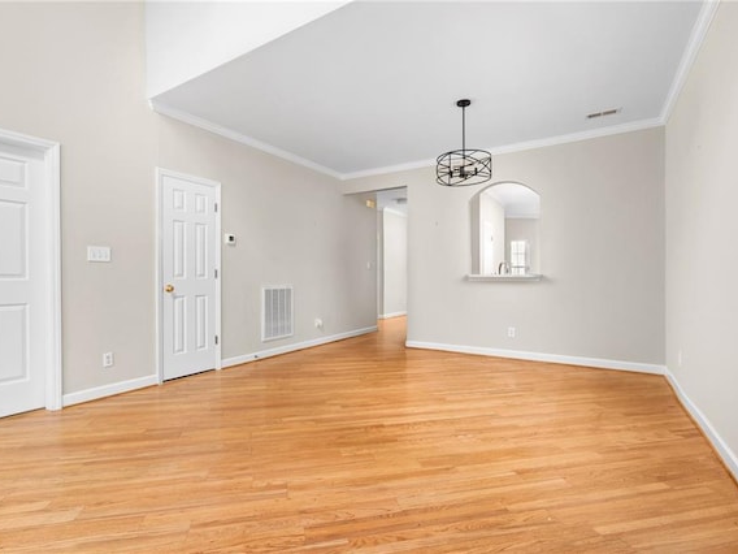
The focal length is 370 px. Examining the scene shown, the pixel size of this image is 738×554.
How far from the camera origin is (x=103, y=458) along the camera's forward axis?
208 centimetres

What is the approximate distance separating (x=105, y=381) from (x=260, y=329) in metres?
1.78

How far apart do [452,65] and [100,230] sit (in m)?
3.17

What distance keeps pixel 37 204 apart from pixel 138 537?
2634 millimetres

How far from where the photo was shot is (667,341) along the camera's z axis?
12.9ft

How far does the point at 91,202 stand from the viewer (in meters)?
3.03

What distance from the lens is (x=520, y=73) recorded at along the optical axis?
3052mm

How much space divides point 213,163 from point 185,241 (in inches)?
37.5

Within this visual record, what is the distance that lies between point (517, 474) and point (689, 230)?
2.36 metres

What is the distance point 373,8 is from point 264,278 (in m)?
3.26

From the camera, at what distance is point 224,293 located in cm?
418

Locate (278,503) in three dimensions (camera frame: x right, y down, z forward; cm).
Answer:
(-41, 103, 168)

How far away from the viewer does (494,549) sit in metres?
1.43

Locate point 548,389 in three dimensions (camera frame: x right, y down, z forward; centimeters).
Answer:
(164, 103, 348)

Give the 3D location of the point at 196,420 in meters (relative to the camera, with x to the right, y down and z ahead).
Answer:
(-1.24, 1.04, 2.65)

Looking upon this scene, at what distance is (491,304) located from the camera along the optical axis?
4936 mm

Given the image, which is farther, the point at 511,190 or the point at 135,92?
the point at 511,190

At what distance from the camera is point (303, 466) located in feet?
6.66

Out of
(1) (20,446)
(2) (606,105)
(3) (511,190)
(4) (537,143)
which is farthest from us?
(3) (511,190)

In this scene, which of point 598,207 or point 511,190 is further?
point 511,190

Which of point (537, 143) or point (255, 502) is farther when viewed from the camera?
point (537, 143)

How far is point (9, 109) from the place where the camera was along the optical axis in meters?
2.56

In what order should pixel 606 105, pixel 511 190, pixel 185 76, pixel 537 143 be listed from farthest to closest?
pixel 511 190, pixel 537 143, pixel 606 105, pixel 185 76
